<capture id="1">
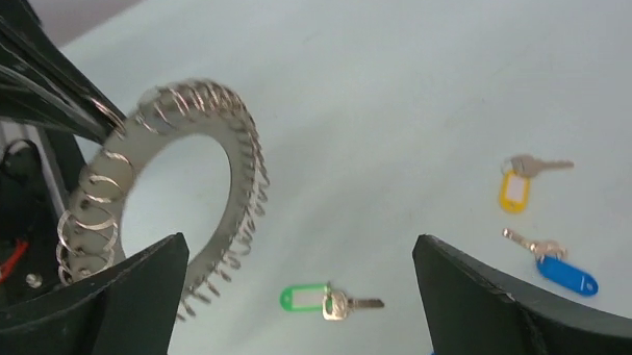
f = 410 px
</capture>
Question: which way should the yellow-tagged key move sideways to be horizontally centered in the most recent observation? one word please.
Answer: Left

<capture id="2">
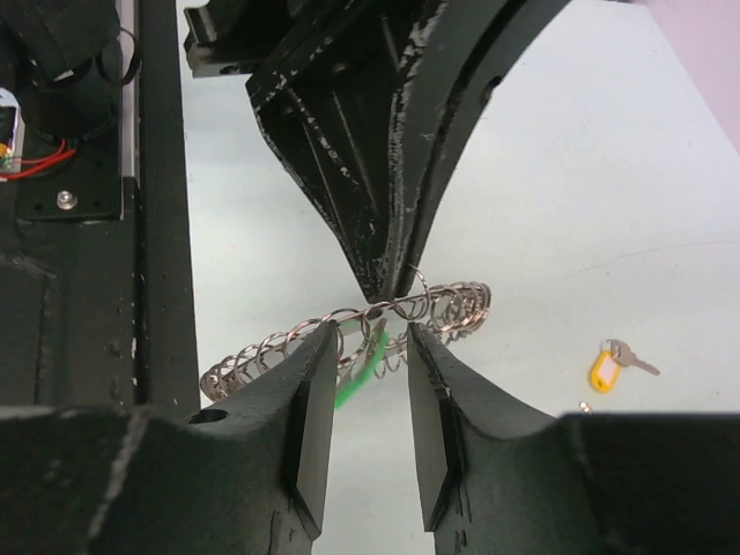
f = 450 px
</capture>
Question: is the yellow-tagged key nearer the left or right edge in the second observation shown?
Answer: Right

